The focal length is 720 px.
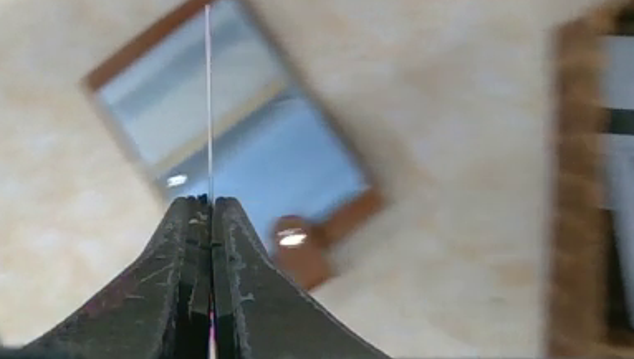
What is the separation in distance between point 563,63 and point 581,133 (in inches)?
1.95

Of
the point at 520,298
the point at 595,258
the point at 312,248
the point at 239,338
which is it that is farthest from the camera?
the point at 520,298

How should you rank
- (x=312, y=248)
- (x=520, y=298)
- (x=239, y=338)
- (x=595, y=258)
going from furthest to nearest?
1. (x=520, y=298)
2. (x=312, y=248)
3. (x=595, y=258)
4. (x=239, y=338)

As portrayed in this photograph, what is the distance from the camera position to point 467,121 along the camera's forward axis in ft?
1.272

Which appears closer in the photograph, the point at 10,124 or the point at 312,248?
the point at 312,248

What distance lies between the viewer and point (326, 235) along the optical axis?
1.211 feet

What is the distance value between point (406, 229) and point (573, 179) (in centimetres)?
9.0

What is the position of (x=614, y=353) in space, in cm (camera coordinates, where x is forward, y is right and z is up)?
(31.6, 12.0, -7.0)

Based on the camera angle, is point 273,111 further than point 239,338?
Yes

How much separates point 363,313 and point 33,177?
20.4 centimetres

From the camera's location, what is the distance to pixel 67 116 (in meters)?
0.405

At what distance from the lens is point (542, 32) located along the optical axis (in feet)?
1.260

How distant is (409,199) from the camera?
391 millimetres

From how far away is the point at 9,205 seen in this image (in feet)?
1.345

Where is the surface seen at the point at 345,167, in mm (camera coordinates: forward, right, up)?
(371, 13, 6)

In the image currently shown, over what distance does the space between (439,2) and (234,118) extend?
12.6 cm

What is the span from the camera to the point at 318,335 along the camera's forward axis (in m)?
0.083

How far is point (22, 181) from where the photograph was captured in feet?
1.341

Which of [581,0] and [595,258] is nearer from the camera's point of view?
[595,258]

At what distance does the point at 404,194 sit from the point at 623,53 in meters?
0.130

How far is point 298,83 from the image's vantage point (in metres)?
0.394

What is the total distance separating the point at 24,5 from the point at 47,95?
0.057 meters

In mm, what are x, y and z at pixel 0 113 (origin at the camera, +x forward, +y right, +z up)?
(409, -190, 39)
